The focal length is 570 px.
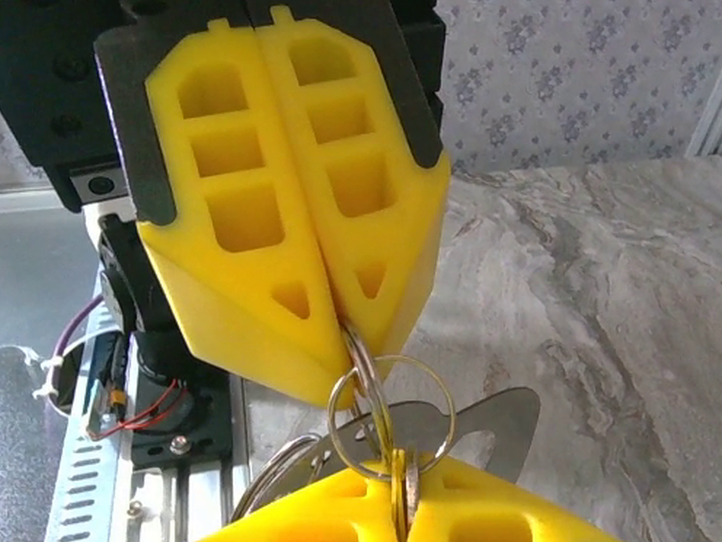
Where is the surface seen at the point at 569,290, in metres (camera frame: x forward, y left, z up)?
(0.568, -0.213, -0.020)

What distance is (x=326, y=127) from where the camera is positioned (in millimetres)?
97

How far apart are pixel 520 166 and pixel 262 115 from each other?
2.572 feet

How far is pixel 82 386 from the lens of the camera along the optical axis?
0.469m

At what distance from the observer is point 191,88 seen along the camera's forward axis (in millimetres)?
95

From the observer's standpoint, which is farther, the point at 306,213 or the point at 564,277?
the point at 564,277

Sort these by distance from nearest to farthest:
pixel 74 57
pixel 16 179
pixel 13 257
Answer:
pixel 74 57
pixel 13 257
pixel 16 179

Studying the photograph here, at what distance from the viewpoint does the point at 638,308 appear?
21.70 inches

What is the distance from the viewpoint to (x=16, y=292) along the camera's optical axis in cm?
54.5

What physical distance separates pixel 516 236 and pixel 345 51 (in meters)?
0.565

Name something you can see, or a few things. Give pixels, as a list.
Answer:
- flat silver key [497,420]
- thick keyring [361,370]

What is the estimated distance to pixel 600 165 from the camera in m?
0.772

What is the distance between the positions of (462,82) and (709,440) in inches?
19.42

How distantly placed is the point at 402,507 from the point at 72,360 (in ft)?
1.576

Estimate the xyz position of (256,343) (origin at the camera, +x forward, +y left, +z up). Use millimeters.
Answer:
(89, 16, -11)

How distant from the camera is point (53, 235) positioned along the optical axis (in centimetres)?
61.4

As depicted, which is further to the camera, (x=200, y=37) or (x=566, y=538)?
(x=200, y=37)

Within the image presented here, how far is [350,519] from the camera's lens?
7.2cm
